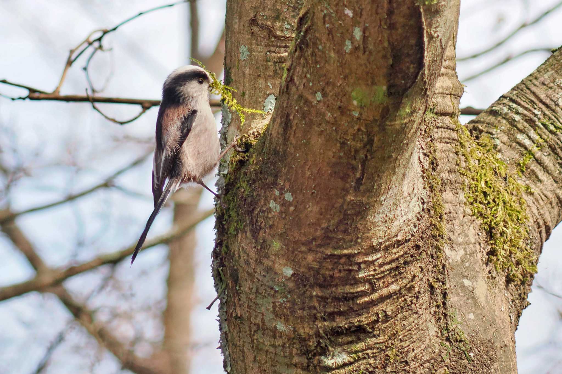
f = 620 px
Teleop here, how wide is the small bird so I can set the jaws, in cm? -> About 5.1 centimeters.
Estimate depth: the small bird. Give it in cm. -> Its depth is about 42.6 centimeters.
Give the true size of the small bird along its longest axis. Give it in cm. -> Probably 14.4 centimeters.
